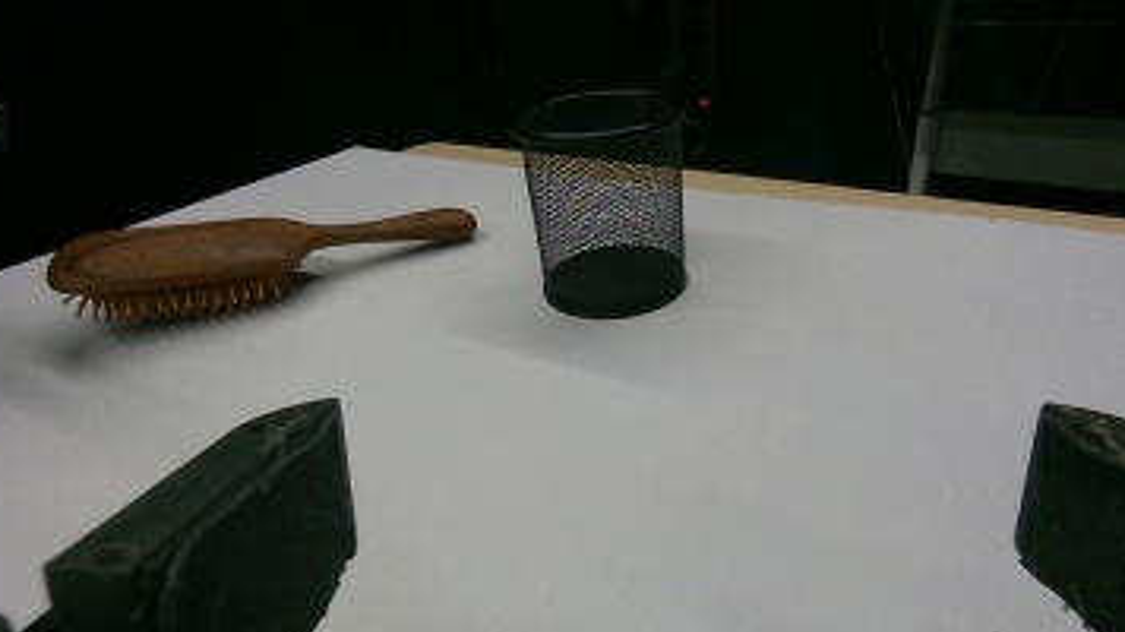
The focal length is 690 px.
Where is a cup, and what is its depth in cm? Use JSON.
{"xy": [611, 197], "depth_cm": 32.9}
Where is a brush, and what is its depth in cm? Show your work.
Location: (203, 251)
Endpoints: (259, 220), (266, 301)
Size in the image = √((266 − 259)² + (301 − 220)²) = 81 px
True size ≈ 5.0 cm
Depth = focal length × true size / size in the image = 690 × 5.0 / 81 = 42.6 cm
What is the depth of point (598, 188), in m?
0.33
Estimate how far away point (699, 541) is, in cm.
23.3
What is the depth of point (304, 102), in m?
1.46
